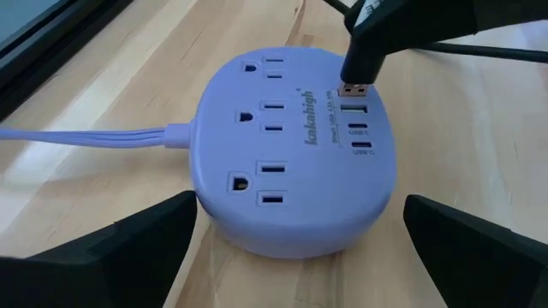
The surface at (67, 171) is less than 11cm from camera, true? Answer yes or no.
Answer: No
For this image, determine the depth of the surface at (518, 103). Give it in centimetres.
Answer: 16.9cm
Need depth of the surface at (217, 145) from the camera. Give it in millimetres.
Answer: 114mm
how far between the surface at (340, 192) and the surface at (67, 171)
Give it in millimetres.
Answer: 138mm
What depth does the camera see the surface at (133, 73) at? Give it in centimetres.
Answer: 18.5cm
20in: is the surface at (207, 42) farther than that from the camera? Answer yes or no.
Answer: No
